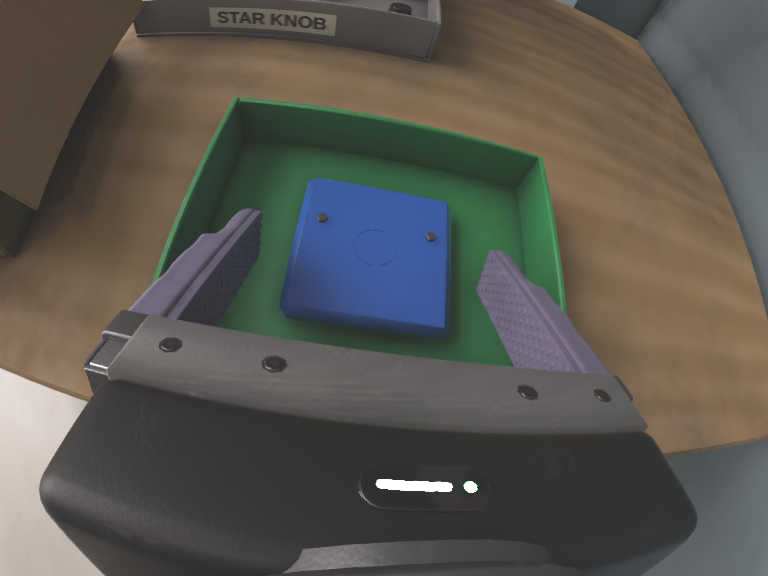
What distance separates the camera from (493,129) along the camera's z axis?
29.0 centimetres

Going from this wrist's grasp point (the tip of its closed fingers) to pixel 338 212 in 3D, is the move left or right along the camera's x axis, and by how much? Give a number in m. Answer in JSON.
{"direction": "left", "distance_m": 0.020}

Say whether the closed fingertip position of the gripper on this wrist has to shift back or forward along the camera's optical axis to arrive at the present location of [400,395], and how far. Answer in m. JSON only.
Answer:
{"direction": "back", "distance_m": 0.118}

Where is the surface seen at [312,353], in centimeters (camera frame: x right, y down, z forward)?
(-1.4, 1.3, 7.3)

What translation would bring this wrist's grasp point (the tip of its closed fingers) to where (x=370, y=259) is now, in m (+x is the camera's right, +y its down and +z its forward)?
(-0.002, 0.003, 0.014)

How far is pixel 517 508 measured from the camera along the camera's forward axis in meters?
0.048

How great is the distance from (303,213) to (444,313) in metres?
0.092

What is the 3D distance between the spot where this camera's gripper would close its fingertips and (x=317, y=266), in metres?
0.030

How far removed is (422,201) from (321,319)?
91 millimetres

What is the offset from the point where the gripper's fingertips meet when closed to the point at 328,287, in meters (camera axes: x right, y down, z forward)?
(-0.023, 0.017, 0.003)

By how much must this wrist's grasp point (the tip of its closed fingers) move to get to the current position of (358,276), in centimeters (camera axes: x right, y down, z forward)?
(-0.8, 1.2, 0.8)

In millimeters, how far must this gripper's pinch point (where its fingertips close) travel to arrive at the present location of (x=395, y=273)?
19

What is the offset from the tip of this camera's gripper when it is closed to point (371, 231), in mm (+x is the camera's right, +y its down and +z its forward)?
(-2, -13, 21)

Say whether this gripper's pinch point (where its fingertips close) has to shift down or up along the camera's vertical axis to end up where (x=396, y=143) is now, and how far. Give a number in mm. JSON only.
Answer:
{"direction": "up", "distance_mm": 73}

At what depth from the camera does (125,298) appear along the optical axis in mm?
184

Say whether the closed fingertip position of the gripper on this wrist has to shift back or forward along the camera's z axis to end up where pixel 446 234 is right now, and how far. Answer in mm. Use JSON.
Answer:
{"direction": "forward", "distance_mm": 29}

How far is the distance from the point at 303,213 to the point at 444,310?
9.1 cm

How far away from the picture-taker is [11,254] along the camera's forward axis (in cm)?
17.1

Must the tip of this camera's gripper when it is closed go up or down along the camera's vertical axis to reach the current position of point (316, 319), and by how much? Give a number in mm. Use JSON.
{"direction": "down", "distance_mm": 33}

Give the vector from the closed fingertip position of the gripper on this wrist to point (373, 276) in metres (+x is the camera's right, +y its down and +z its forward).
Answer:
(-0.001, 0.012, 0.010)
